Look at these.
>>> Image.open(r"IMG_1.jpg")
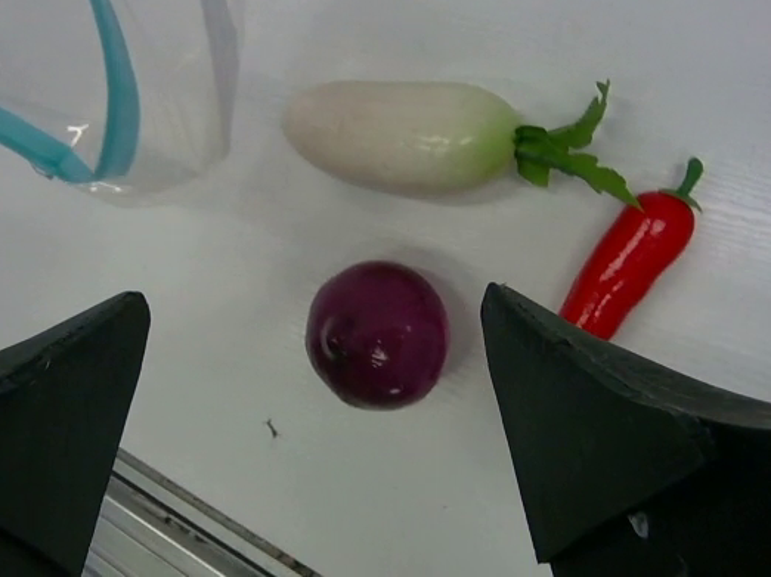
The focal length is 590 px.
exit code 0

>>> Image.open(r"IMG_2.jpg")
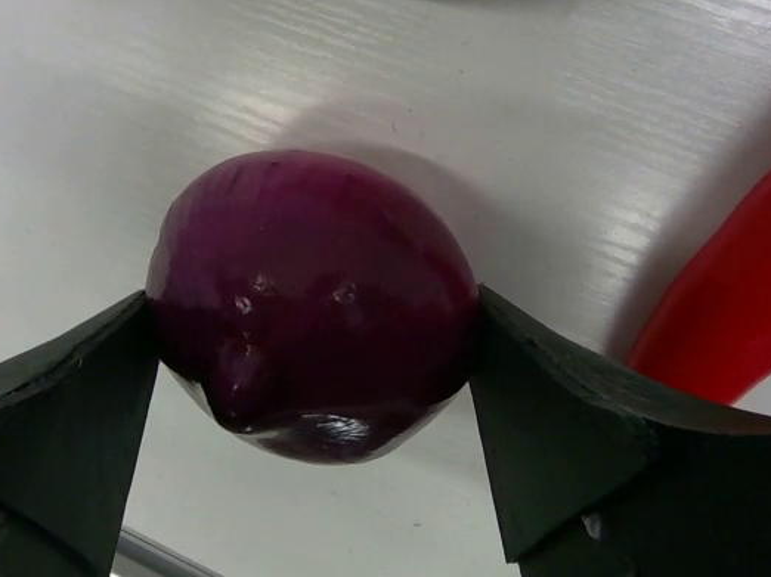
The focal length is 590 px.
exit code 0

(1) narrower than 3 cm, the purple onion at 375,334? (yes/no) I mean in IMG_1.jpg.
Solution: no
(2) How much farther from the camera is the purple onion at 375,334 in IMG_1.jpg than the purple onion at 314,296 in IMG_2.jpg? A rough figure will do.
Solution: 17 cm
